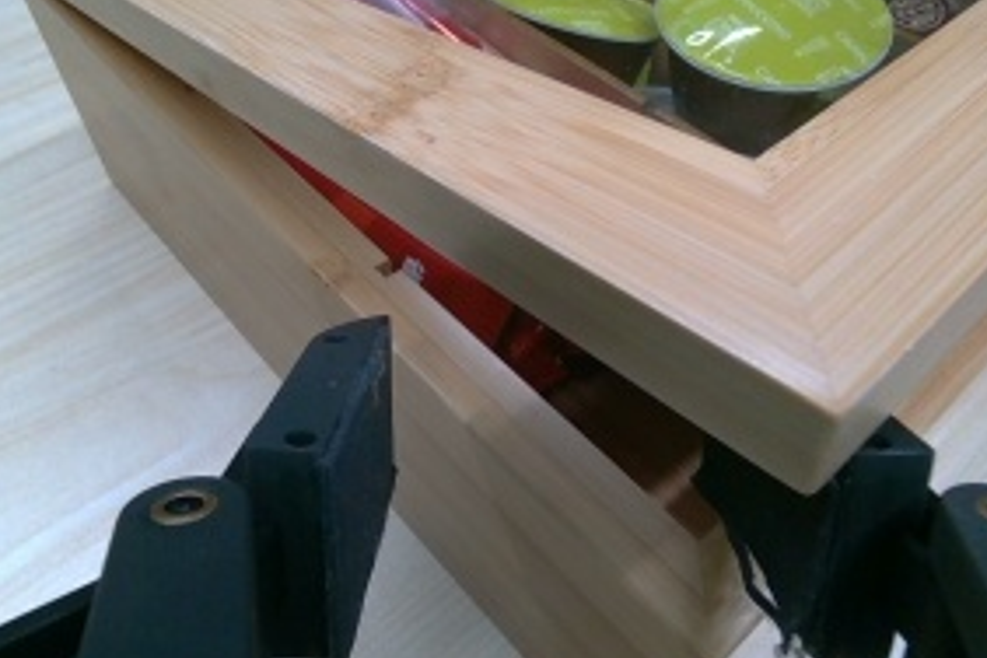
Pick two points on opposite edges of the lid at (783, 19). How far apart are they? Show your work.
Real size ≈ 5.2 cm
Edges: (659, 19), (890, 19)
Size in the image = 890 - 659 = 231 px
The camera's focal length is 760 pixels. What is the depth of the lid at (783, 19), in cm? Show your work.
Depth = focal length * real size / size in the image = 760 * 5.2 / 231 = 17.1 cm
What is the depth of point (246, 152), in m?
0.15
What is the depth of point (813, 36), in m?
0.17
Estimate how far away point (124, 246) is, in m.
0.23
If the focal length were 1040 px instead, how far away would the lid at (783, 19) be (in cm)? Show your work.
Depth = focal length * real size / size in the image = 1040 * 5.2 / 231 = 23.4 cm
